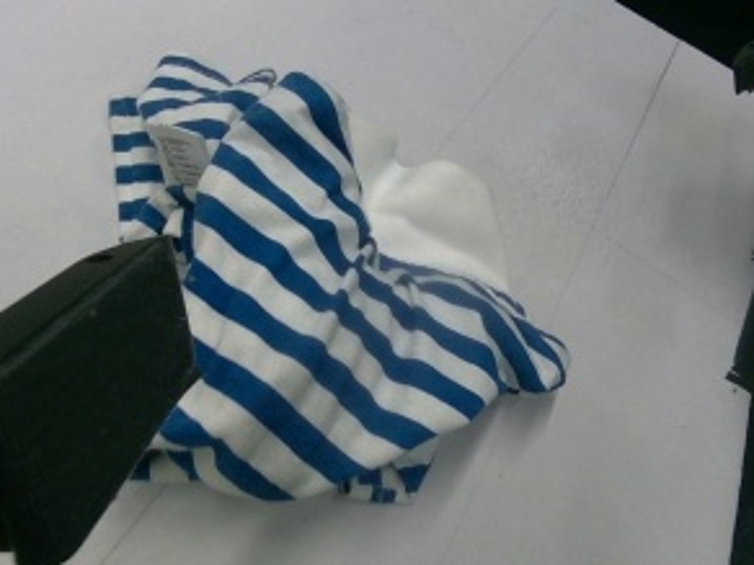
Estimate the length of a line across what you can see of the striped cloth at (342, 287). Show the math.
Real size: about 13.8 cm
Opposite edges: (329, 91), (356, 495)
Size in pixels = sqrt((356 - 329)^2 + (495 - 91)^2) = 405 px
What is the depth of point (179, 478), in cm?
16.9
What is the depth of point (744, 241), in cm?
34.3
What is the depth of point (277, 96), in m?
0.19
